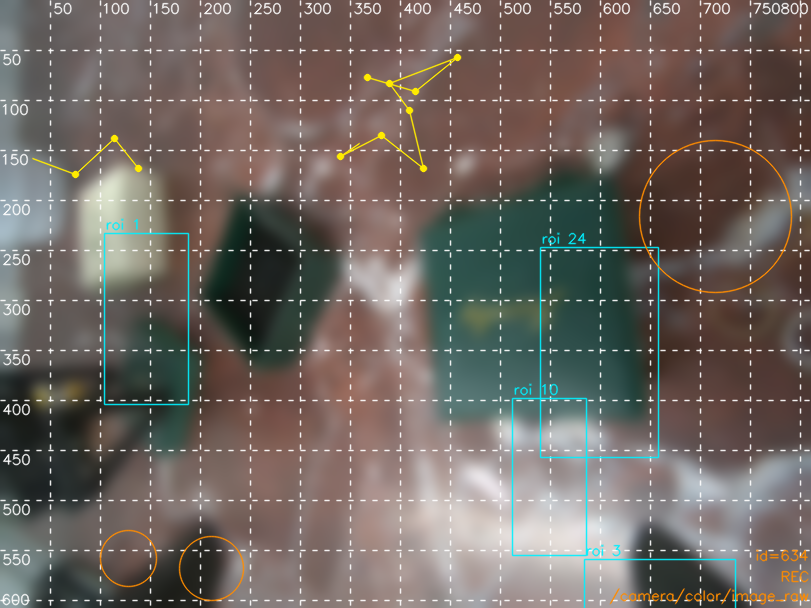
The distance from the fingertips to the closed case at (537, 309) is 9.7 cm.
